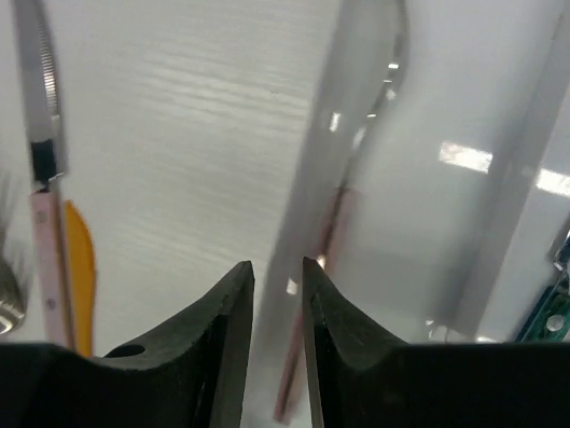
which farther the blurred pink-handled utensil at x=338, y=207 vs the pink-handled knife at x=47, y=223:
the pink-handled knife
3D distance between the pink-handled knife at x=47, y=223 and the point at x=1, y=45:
91 mm
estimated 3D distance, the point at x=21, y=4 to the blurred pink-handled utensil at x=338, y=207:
181 mm
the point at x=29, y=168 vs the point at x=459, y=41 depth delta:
57 mm
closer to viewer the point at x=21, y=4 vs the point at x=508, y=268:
the point at x=508, y=268
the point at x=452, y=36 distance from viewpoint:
164 mm
